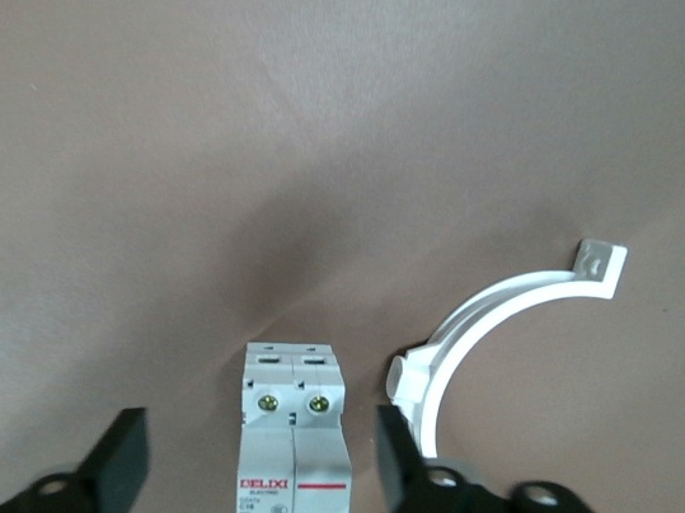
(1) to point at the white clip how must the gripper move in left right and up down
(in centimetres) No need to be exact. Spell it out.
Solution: nine centimetres right, two centimetres up
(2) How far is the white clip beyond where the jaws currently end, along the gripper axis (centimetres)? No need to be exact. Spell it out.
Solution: four centimetres
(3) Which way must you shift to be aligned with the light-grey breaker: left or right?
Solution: right
